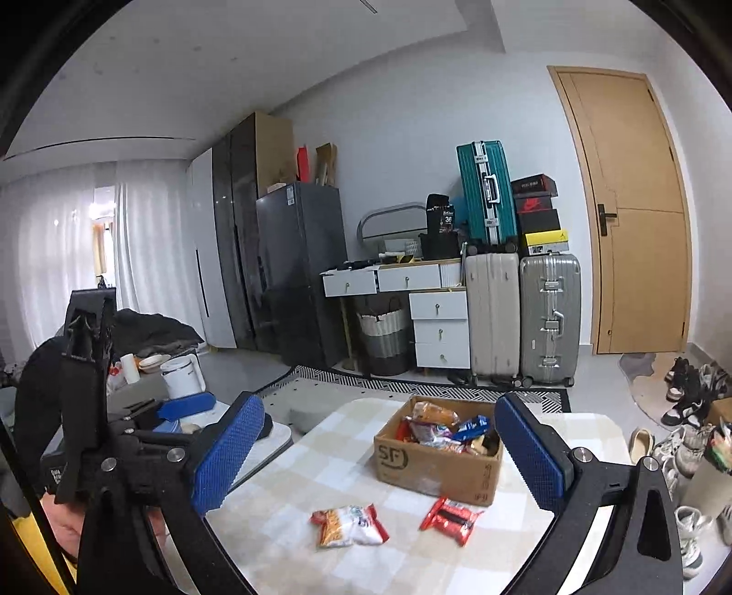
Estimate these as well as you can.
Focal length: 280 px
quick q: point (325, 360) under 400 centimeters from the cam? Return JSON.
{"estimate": true}
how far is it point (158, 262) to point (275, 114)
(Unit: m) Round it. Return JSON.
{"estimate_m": 2.34}
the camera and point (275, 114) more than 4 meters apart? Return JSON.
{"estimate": false}
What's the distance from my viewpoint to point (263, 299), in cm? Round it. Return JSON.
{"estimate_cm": 254}
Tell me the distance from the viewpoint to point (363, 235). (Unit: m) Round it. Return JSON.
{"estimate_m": 2.36}
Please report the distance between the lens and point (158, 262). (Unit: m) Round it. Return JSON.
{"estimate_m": 2.71}
